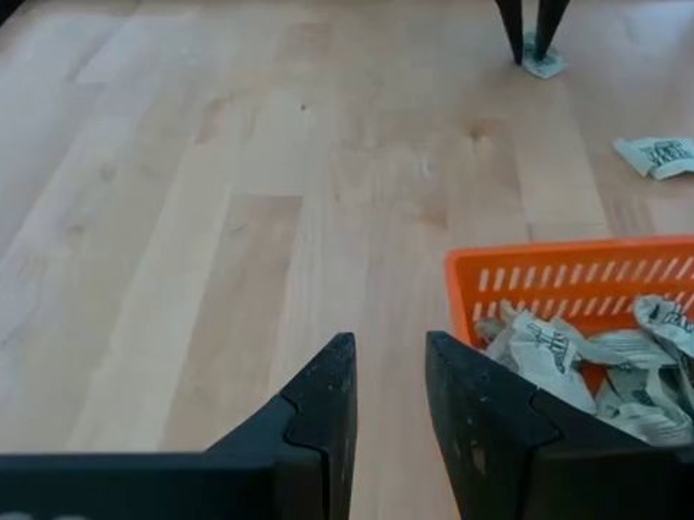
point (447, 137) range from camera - 33.3 cm.
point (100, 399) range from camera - 23.8 cm.
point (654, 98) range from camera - 34.1 cm.
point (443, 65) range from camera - 38.3 cm.
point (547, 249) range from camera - 20.5 cm.
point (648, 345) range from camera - 21.2 cm.
